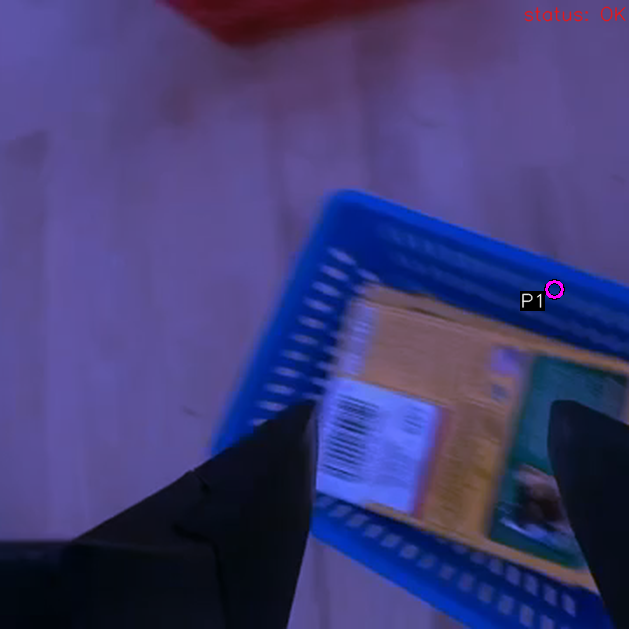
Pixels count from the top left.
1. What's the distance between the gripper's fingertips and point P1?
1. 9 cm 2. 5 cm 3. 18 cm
1.
